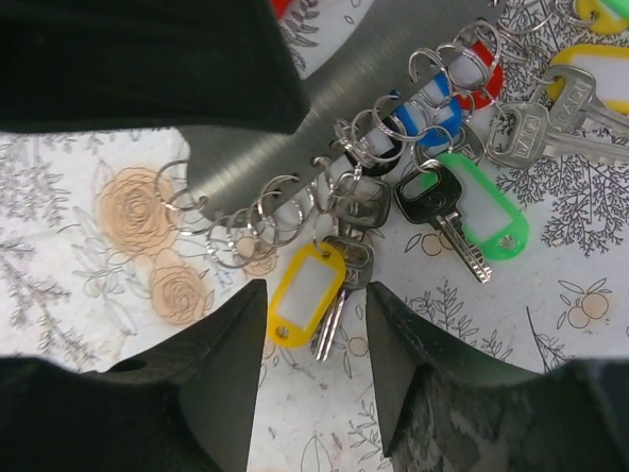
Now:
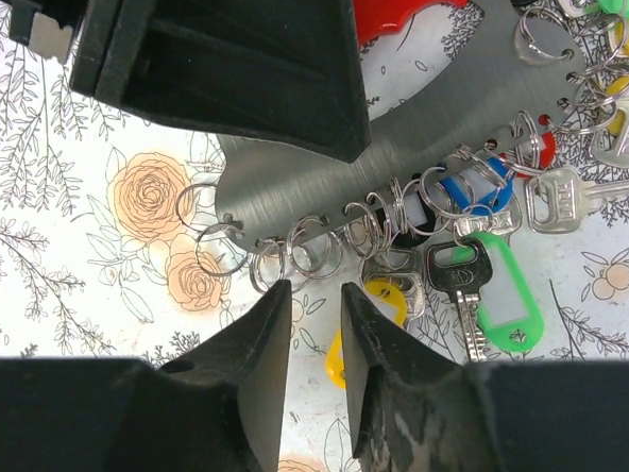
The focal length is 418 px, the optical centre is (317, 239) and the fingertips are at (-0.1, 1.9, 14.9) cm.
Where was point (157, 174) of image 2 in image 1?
[144, 189]
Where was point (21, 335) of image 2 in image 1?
[6, 342]
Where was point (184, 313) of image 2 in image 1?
[167, 326]
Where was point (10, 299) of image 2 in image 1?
out of view
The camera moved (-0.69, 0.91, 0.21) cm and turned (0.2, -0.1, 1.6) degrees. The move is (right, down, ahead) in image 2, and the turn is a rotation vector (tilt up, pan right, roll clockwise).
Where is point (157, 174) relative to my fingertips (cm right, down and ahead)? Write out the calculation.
In image 1: (144, 189)
Lens distortion: small
Without the rotation = (144, 189) rotated by (-0.2, 0.1, -1.6) degrees = (144, 195)
Shift in y = 195 - 174 = 21 px
Pixels from centre = 195 - 239 = -44 px
Depth = (focal length * move down - pixels from centre * move ahead) / shift = (418 * 0.91 - (-44) * 0.21) / 21 = (380.38 - (-9.24)) / 21 = 389.62 / 21 = 18.6 cm
Right of the camera = (x - centre x) * depth / focal length = (157 - 317) * 18.6 / 418 = -7.1 cm
Down from the camera = (y - centre y) * depth / focal length = (174 - 239) * 18.6 / 418 = -2.9 cm
Offset = (right, down, depth) - fingertips = (-7.1, -2.9, 18.6) - (-0.1, 1.9, 14.9) = (-7.0, -4.8, 3.7) cm
Between the fingers? no
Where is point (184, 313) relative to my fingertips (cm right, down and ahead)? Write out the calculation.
In image 1: (167, 326)
Lens distortion: small
Without the rotation = (167, 326) rotated by (-0.2, 0.1, -1.6) degrees = (170, 332)
Shift in y = 332 - 313 = 19 px
Pixels from centre = 332 - 239 = 93 px
Depth = (focal length * move down - pixels from centre * move ahead) / shift = (418 * 0.91 - 93 * 0.21) / 19 = (380.38 - 19.53) / 19 = 360.85 / 19 = 19.0 cm
Right of the camera = (x - centre x) * depth / focal length = (184 - 317) * 19.0 / 418 = -6.0 cm
Down from the camera = (y - centre y) * depth / focal length = (313 - 239) * 19.0 / 418 = 3.4 cm
Offset = (right, down, depth) - fingertips = (-6.0, 3.4, 19.0) - (-0.1, 1.9, 14.9) = (-5.9, 1.5, 4.1) cm
Between the fingers? no
